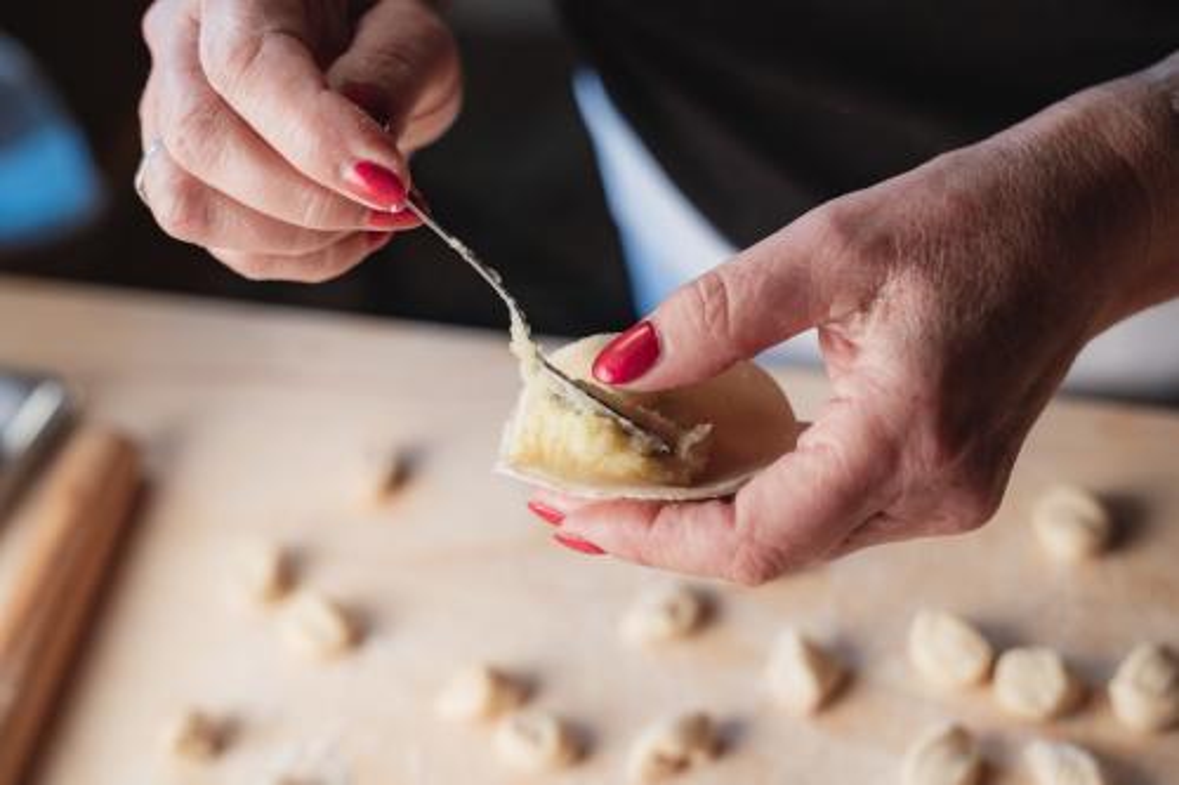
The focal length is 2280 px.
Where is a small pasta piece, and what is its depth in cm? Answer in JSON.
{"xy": [673, 748], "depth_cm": 63.1}
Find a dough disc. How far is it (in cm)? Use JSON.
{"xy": [710, 401], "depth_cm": 57.9}
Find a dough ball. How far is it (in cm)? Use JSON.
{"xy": [479, 694], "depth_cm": 65.4}
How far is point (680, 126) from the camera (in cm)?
73.8
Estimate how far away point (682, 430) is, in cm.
56.7
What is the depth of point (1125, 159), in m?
0.55
